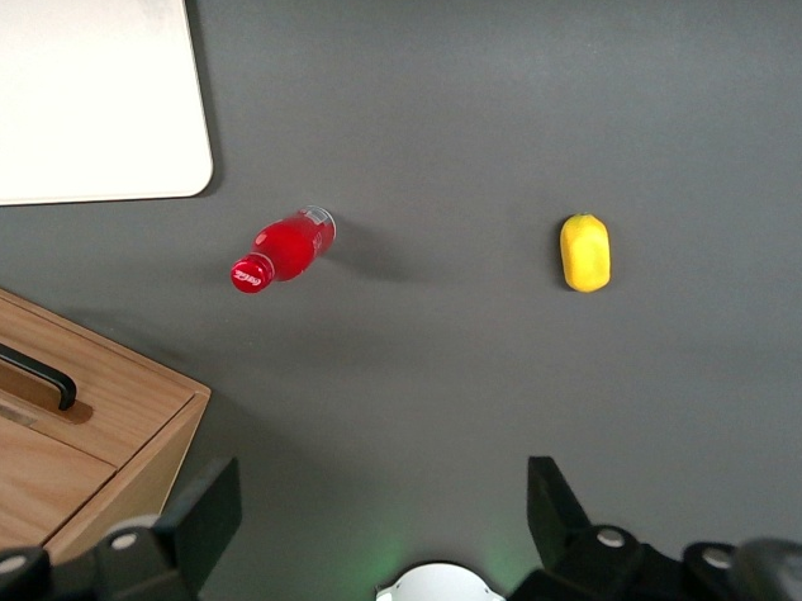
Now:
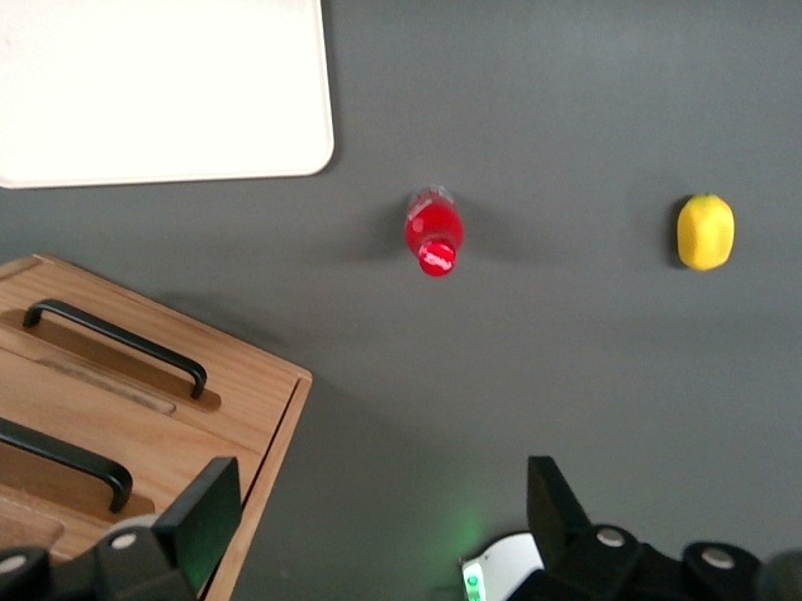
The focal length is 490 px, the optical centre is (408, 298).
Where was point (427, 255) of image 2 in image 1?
[237, 273]
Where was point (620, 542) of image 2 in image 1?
on the gripper
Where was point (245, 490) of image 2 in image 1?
[81, 500]
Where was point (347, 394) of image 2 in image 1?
[248, 412]
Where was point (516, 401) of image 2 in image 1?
[416, 424]
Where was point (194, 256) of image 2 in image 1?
[94, 274]
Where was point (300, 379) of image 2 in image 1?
[196, 395]
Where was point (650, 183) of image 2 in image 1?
[530, 203]
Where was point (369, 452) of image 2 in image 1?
[274, 471]
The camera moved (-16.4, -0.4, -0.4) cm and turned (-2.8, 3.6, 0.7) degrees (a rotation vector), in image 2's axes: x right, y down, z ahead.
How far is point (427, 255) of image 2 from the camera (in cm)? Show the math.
In image 1: (237, 273)
Lens distortion: small
Corrected for the turn = (237, 273) rotated by (2.8, -3.6, -0.7) degrees = (200, 250)
Parallax in x = 200 - 427 = -227 px
Pixels from centre = 200 - 408 = -208 px
Depth = (focal length · move right - pixels from centre · move ahead) / parallax = (490 · (-16.4) - (-208) · (-0.4)) / (-227) = (-8036 - 83.2) / (-227) = -8119.2 / (-227) = 35.8 cm
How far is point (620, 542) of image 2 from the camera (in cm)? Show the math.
In image 1: it moves with the camera, so can't triangulate
Estimated depth ≈ 9.2 cm
